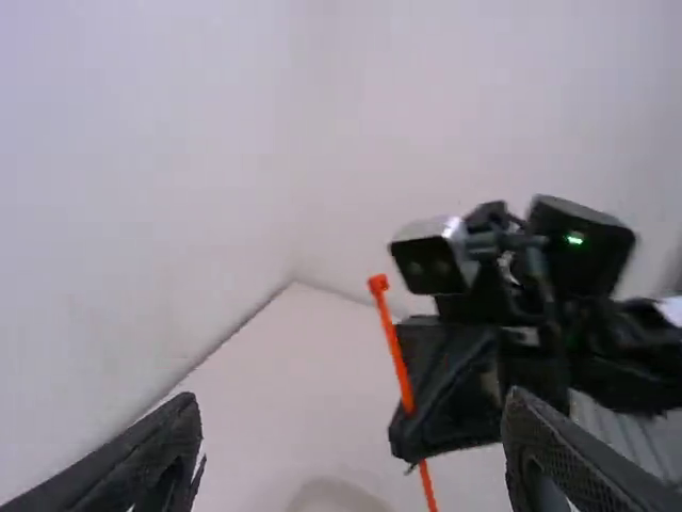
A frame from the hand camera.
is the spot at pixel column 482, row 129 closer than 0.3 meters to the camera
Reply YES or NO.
NO

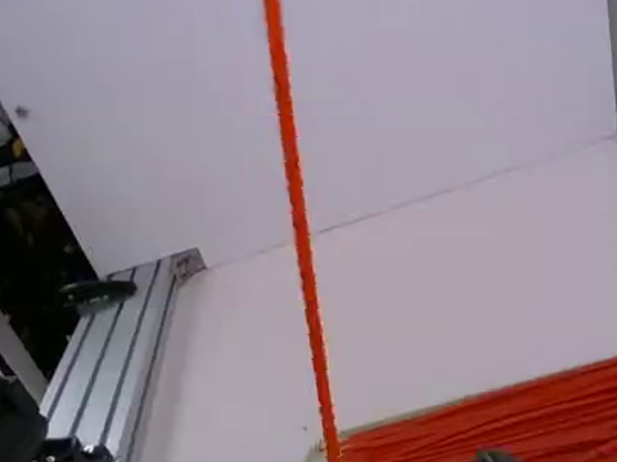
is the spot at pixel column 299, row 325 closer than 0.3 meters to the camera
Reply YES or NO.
NO

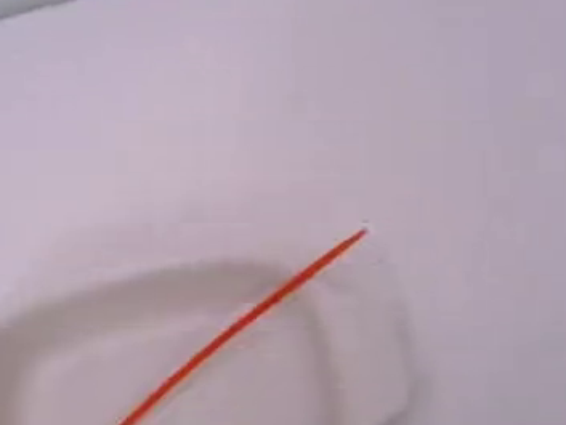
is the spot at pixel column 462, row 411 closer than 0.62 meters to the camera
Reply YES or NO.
YES

